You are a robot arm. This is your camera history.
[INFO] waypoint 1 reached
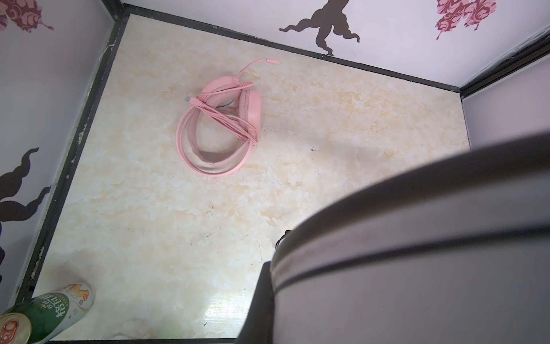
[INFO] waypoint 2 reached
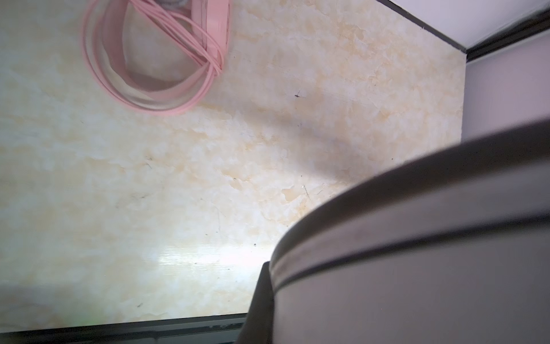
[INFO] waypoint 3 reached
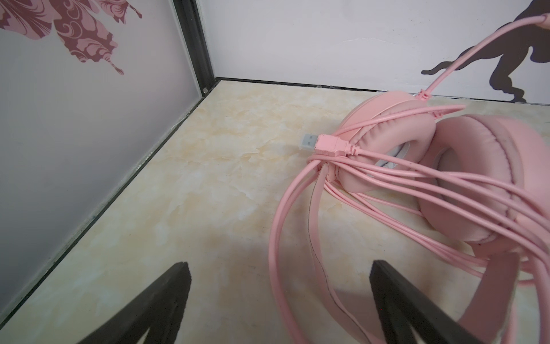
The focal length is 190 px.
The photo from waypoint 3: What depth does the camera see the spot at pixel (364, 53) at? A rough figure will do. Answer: Roughly 37 cm
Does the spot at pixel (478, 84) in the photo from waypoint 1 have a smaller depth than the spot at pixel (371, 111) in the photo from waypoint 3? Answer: Nope
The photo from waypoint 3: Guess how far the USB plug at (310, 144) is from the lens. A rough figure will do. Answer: Roughly 17 cm
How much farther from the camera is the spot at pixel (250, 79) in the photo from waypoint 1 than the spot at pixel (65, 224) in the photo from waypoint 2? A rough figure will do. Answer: 27 cm
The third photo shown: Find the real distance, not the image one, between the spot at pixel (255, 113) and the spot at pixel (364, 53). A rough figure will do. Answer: Roughly 24 cm
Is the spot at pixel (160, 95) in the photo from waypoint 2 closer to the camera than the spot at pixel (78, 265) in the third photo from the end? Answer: Yep
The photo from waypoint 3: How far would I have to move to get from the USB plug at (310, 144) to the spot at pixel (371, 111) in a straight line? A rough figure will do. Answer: Roughly 6 cm
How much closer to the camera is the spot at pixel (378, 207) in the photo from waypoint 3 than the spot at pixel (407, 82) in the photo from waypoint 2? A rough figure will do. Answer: 31 cm
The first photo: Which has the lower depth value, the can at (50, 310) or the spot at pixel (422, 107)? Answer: The can at (50, 310)
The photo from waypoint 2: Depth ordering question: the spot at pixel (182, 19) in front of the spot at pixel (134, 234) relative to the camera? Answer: Yep
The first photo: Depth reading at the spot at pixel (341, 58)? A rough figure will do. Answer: Roughly 66 cm
